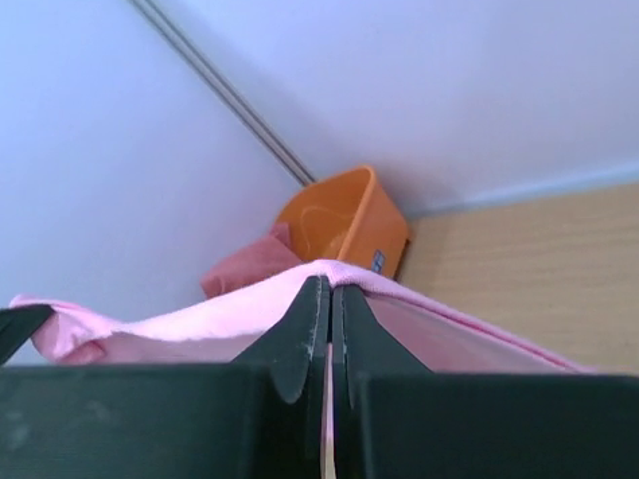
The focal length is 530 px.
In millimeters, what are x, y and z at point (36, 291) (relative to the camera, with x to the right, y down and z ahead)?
(-443, 81, 843)

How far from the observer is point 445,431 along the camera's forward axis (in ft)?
0.105

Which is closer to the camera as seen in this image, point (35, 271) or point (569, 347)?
point (569, 347)

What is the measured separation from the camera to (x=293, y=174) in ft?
3.957

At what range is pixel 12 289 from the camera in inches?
32.27

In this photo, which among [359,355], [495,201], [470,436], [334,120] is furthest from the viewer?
[334,120]

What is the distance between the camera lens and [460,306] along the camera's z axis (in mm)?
852

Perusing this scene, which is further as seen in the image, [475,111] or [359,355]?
[475,111]

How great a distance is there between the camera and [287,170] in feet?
3.926

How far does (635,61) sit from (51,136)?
88.3 centimetres

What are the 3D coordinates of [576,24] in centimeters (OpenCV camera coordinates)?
(33.9, -28.3, 66.9)

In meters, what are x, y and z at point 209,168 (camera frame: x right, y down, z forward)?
(-0.221, -0.142, 1.066)

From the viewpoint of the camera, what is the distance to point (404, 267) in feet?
3.332

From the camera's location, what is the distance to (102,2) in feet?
3.067

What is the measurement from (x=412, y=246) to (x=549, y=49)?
0.453 metres

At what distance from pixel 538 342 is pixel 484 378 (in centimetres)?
74.8

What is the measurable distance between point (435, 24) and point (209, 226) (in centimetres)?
56.9

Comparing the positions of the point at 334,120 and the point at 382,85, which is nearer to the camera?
the point at 382,85

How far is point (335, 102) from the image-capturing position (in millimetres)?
991

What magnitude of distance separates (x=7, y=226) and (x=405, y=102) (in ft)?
2.206

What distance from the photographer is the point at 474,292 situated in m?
0.850

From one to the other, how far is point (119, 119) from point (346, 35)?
0.430 metres

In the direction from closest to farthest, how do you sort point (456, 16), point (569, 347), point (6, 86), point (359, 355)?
point (359, 355), point (569, 347), point (456, 16), point (6, 86)
